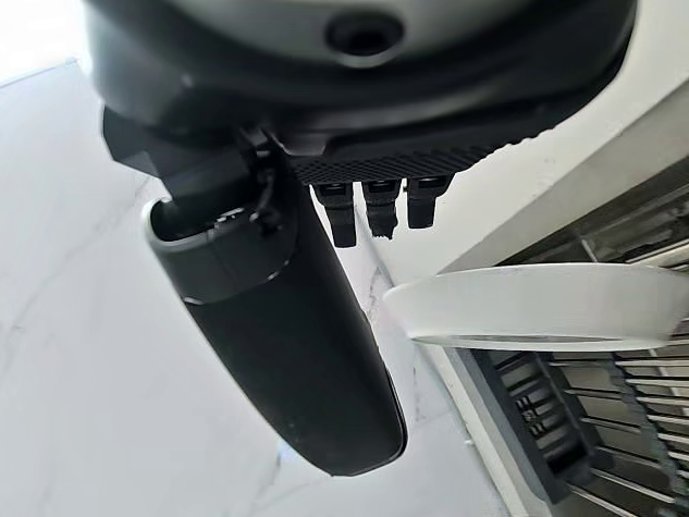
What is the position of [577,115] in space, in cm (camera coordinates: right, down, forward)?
(11.8, -7.2, 16.9)

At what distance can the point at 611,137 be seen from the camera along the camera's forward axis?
0.156 meters

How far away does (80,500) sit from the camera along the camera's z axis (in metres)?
0.430

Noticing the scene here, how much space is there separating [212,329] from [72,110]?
2.458 feet

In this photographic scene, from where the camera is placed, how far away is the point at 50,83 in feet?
1.969

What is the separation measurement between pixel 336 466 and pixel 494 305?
112 millimetres

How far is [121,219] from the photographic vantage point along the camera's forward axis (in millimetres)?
549

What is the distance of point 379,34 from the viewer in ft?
0.138

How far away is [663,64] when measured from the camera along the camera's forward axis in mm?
126

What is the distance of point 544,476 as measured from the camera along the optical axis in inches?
12.82

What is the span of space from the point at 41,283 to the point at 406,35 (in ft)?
2.206

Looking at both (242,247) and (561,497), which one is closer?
(242,247)

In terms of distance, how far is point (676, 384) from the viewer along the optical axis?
24.8cm

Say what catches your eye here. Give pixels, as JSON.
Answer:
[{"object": "plate", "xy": [539, 306]}]

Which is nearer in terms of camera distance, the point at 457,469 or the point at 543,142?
the point at 543,142

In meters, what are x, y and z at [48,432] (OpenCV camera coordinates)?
(-0.420, 0.247, 0.450)

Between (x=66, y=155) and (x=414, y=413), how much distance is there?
0.719 meters

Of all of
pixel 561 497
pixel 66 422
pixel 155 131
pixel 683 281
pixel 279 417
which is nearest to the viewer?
pixel 155 131
